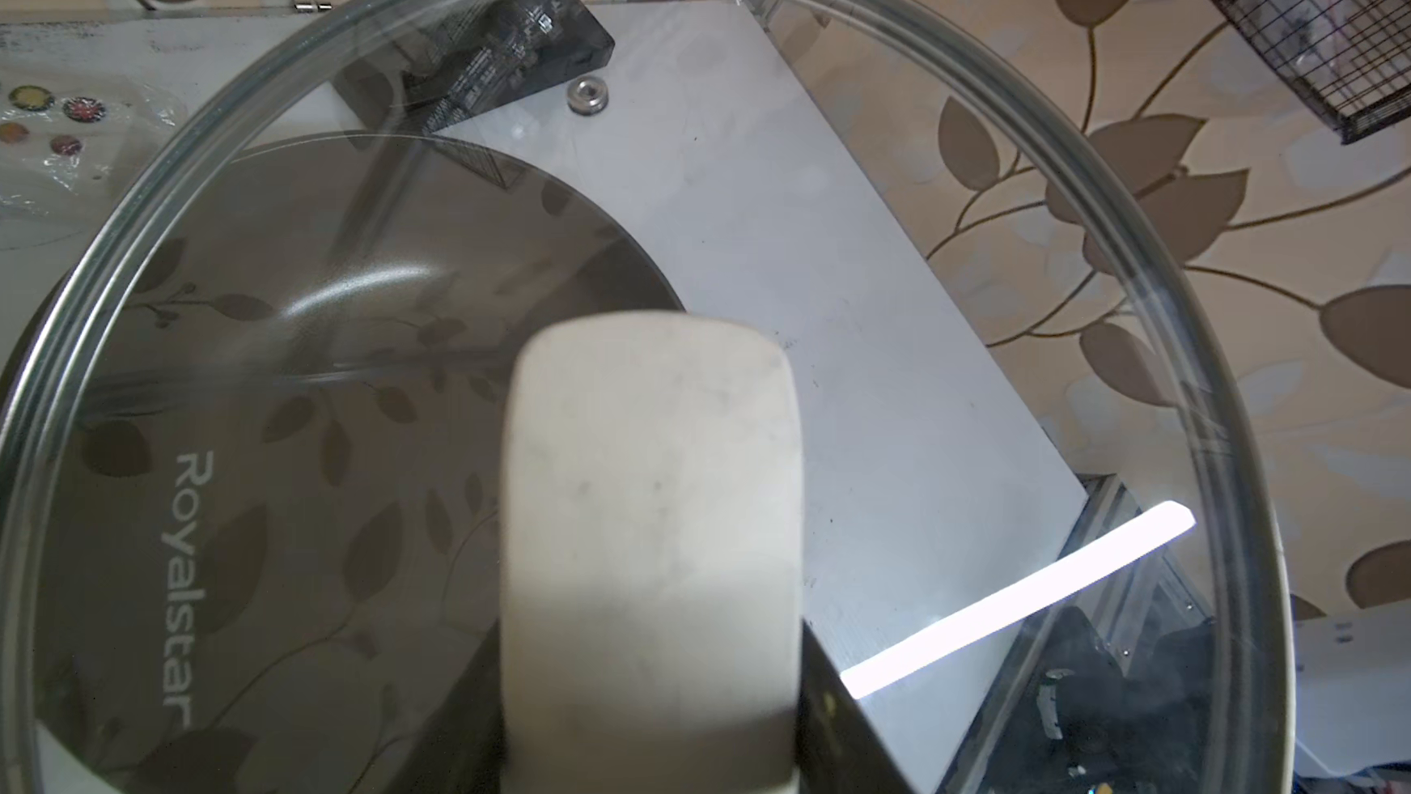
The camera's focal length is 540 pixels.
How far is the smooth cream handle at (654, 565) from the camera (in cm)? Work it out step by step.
Actual span ≈ 4.0 cm
Edge pixels: (501, 565), (802, 565)
Span in pixels = 802 - 501 = 301 px
Depth = focal length * actual span / span in pixels = 540 * 4.0 / 301 = 7.2 cm
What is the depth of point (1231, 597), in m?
0.128
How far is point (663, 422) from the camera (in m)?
0.074
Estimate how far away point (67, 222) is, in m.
0.296
